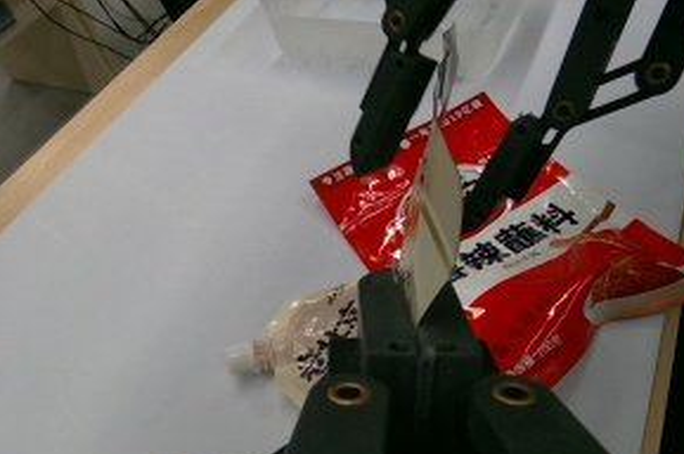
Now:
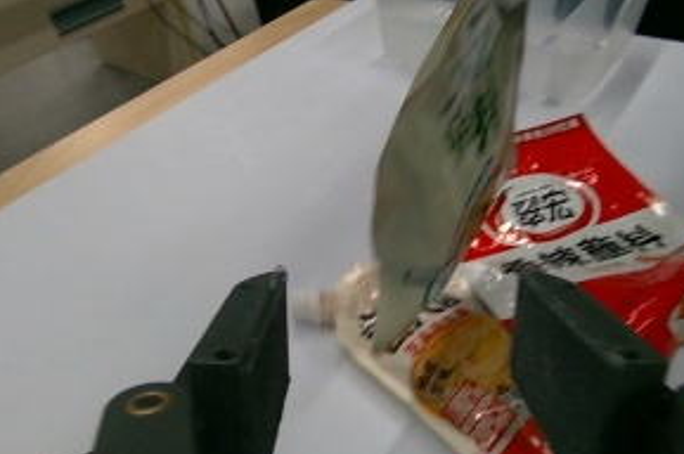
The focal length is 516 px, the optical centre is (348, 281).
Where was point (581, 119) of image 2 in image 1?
[484, 97]
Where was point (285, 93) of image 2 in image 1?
[190, 118]
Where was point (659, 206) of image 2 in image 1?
[567, 180]
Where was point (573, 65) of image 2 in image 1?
[467, 41]
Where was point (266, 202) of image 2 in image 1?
[190, 247]
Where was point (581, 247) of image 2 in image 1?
[498, 239]
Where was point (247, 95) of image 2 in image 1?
[152, 128]
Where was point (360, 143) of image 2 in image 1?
[273, 162]
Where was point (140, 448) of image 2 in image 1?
on the gripper
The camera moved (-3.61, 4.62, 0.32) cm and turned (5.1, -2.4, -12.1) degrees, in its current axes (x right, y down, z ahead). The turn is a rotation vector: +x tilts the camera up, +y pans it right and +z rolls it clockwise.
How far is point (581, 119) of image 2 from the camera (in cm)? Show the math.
Match in image 1: (484, 97)
Lens distortion: small
Without the rotation = (484, 97) rotated by (-5.1, 2.4, 12.1) degrees = (534, 179)
Parallax in y = 179 - 119 = 60 px
Pixels from centre = 179 - 281 = -102 px
Depth = (focal length * move down - pixels from centre * move ahead) / parallax = (516 * 4.62 - (-102) * 0.32) / 60 = (2383.92 - (-32.64)) / 60 = 2416.56 / 60 = 40.3 cm
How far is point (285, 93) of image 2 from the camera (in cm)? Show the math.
Match in image 1: (190, 118)
Lens distortion: small
Without the rotation = (190, 118) rotated by (-5.1, 2.4, 12.1) degrees = (248, 142)
Parallax in y = 142 - 93 = 49 px
Pixels from centre = 142 - 281 = -139 px
Depth = (focal length * move down - pixels from centre * move ahead) / parallax = (516 * 4.62 - (-139) * 0.32) / 49 = (2383.92 - (-44.48)) / 49 = 2428.4 / 49 = 49.6 cm
